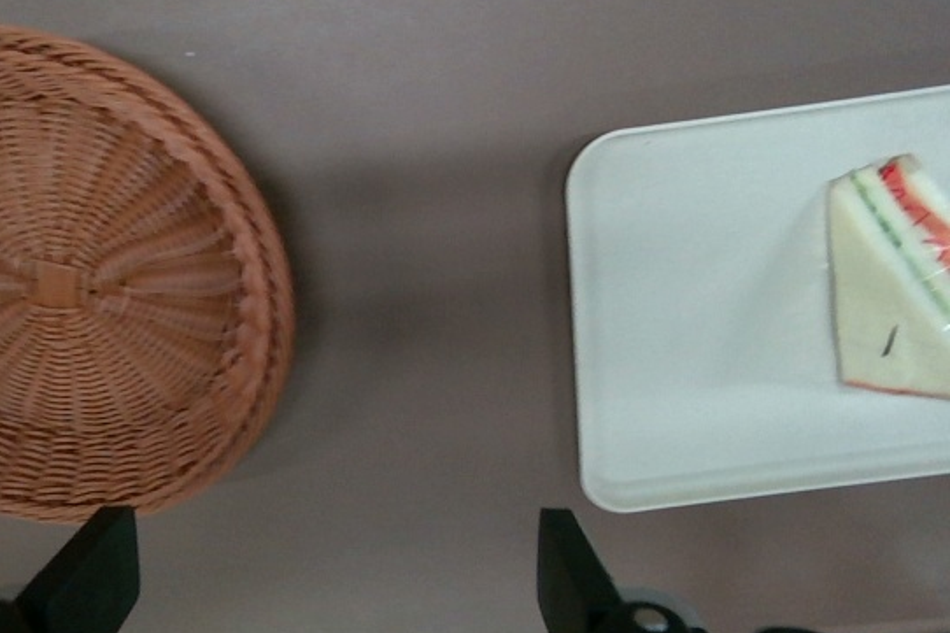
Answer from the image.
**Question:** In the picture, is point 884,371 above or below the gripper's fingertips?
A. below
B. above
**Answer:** B.

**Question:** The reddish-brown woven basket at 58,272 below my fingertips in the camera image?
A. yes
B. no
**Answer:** B.

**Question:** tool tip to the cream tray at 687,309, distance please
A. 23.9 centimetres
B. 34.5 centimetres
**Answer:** B.

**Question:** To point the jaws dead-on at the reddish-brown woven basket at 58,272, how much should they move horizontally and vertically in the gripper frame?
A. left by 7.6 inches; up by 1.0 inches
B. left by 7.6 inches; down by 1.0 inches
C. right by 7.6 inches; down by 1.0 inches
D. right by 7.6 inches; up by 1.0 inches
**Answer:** A.

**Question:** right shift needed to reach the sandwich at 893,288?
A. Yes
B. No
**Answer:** A.

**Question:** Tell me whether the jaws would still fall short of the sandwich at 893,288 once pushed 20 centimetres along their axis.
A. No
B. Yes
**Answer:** B.

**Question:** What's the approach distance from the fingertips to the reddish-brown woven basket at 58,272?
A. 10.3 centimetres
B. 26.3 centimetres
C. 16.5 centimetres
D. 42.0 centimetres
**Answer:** B.

